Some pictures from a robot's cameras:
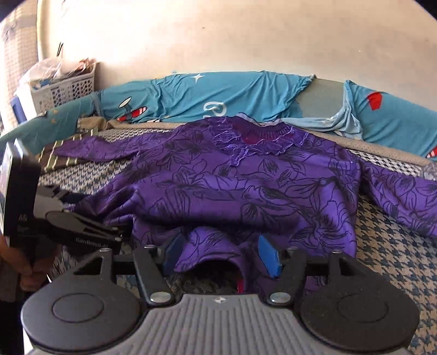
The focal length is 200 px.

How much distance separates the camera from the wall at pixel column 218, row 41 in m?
Roughly 0.556 metres.
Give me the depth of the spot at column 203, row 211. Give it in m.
The camera is 0.243 metres from the spot at column 203, row 211.
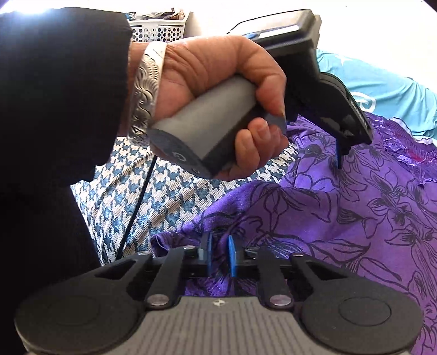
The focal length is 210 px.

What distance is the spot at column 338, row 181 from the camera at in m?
It's roughly 0.215 metres from the lens.
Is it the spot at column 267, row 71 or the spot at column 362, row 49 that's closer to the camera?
The spot at column 267, row 71 is closer.
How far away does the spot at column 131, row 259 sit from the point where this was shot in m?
I'd say 0.079 metres.
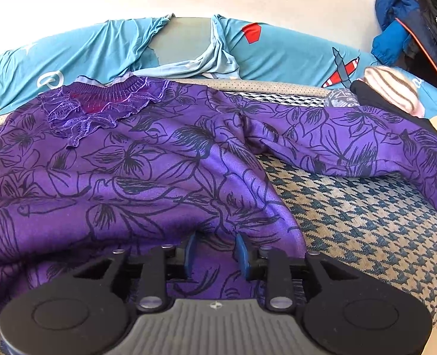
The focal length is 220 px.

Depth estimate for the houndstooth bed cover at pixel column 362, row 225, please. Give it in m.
I'd estimate 0.189 metres.
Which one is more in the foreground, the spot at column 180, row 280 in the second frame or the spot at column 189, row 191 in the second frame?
The spot at column 180, row 280 in the second frame is closest.
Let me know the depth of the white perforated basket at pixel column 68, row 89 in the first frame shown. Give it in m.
The camera is 0.656 metres from the white perforated basket at pixel column 68, row 89 in the first frame shown.
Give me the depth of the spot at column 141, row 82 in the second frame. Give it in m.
Its depth is about 0.082 metres.
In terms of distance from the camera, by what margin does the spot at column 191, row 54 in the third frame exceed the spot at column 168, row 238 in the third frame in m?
0.282 metres behind.
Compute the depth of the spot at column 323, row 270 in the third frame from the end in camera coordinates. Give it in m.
I'd estimate 0.078 metres.
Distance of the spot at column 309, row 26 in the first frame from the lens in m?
Maybe 0.425 metres.
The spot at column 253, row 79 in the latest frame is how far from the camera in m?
It's about 0.485 metres away.
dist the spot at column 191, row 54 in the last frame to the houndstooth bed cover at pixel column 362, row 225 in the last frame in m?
About 0.450 metres apart.
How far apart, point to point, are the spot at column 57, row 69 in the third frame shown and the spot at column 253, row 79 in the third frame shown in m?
It comes to 0.459 metres.
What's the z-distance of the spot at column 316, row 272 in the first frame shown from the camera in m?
Depth: 0.080 metres.
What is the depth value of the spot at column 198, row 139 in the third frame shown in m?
About 0.241 metres.
